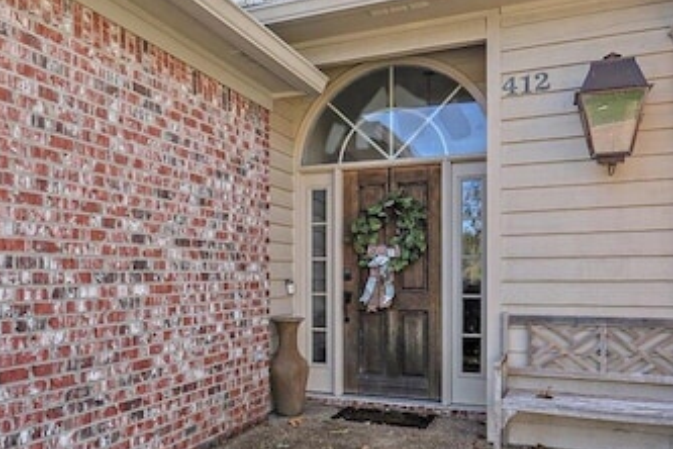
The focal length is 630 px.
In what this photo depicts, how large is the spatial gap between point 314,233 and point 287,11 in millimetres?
1791

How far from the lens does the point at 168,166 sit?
141 inches

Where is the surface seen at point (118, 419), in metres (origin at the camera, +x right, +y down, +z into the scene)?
(-1.09, 0.97, 2.97)

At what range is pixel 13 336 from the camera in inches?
93.1

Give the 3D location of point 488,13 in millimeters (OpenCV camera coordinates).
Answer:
(968, -1380, 4480)

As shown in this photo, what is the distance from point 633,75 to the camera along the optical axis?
3.94 meters

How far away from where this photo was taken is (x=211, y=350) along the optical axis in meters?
3.93

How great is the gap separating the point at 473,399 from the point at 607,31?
261cm

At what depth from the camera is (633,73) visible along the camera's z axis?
394 centimetres

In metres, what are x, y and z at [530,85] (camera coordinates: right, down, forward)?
(1.22, -0.88, 4.38)

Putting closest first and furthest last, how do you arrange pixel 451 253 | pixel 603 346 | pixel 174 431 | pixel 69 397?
1. pixel 69 397
2. pixel 174 431
3. pixel 603 346
4. pixel 451 253

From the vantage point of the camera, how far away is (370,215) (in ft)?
16.9

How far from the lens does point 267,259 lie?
15.9 ft

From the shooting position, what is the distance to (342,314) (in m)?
5.20

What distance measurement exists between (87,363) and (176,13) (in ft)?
6.17

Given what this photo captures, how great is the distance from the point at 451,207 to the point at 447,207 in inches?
1.2

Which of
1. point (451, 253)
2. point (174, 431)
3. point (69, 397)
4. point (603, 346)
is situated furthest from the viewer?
point (451, 253)

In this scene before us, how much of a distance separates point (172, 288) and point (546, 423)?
252 cm

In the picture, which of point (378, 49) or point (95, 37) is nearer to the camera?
point (95, 37)

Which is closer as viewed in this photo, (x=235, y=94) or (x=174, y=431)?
(x=174, y=431)

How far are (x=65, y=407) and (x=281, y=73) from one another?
2750mm

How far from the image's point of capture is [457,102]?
198 inches
